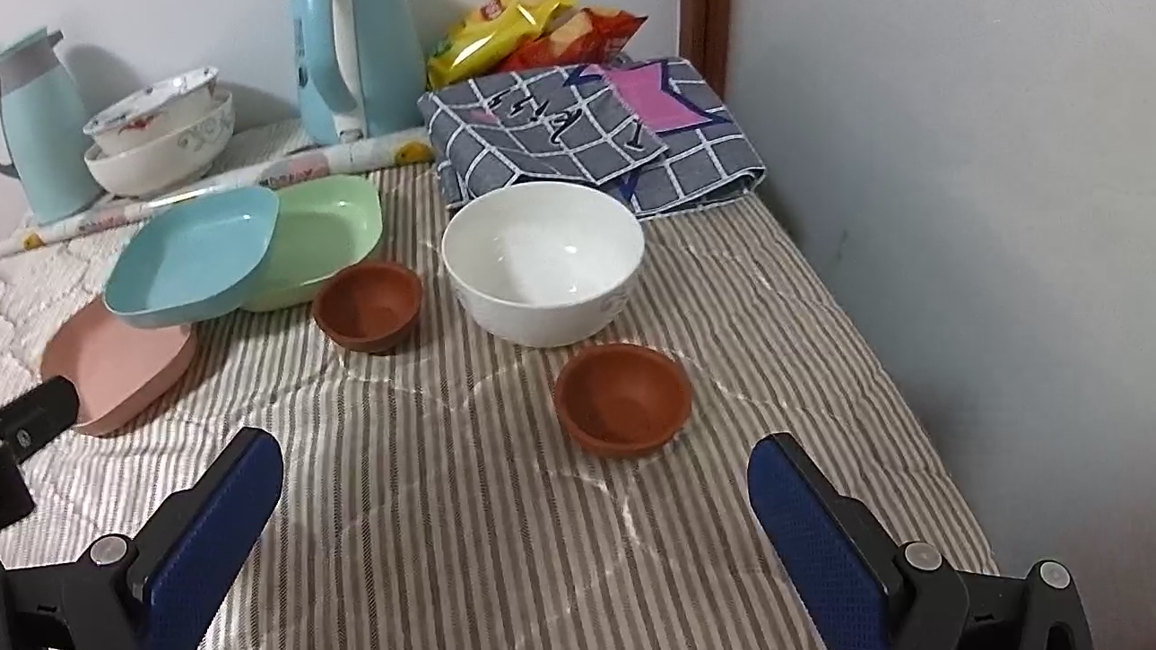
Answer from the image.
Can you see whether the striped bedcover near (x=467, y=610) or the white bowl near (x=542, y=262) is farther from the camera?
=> white bowl
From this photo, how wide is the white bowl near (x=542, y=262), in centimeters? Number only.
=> 11.7
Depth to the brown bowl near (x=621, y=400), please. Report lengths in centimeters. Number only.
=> 29.8
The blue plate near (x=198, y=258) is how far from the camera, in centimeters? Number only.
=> 38.3
